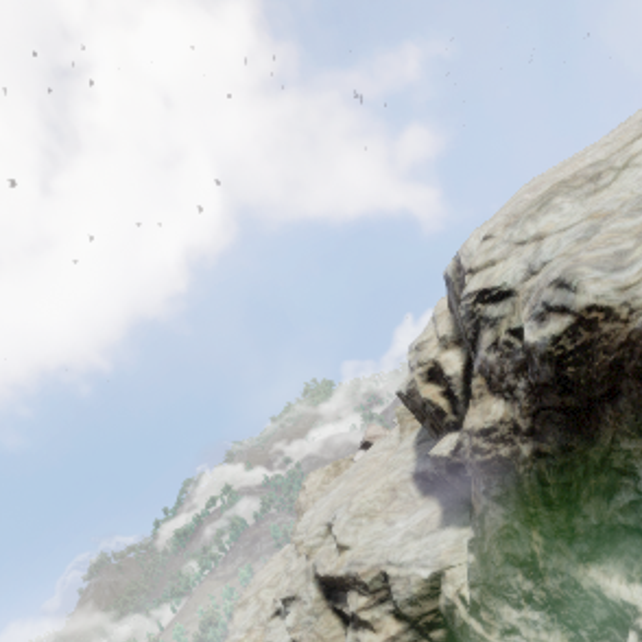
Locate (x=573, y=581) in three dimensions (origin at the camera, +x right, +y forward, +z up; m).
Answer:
(1.28, 3.30, -1.33)

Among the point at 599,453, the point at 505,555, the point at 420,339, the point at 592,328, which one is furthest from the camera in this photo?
the point at 420,339

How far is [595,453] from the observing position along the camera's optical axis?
2981 millimetres

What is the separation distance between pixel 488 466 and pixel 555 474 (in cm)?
46

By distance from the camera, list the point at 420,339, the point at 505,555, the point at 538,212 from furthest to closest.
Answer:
the point at 420,339
the point at 505,555
the point at 538,212

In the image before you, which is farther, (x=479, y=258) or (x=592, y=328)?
(x=479, y=258)

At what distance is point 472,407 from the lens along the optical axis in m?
3.70

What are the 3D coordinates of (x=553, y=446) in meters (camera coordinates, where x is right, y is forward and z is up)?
(1.10, 3.18, -0.61)

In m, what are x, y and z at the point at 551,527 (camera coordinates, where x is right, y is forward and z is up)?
(1.19, 3.41, -1.07)

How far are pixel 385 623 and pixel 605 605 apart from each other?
139 inches

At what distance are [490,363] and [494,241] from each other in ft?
2.18

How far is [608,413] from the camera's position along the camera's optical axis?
2.75 m

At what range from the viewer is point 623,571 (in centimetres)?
294

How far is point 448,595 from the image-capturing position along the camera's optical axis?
5.22 metres

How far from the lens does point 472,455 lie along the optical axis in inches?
143

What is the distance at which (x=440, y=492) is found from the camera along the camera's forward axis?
21.5ft

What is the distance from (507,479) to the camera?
360cm

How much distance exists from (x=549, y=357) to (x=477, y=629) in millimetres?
2377

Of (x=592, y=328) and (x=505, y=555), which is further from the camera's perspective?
(x=505, y=555)

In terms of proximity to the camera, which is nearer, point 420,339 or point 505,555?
point 505,555

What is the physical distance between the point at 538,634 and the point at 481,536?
0.75 meters

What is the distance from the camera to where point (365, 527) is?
6923 millimetres

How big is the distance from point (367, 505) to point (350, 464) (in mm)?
2904
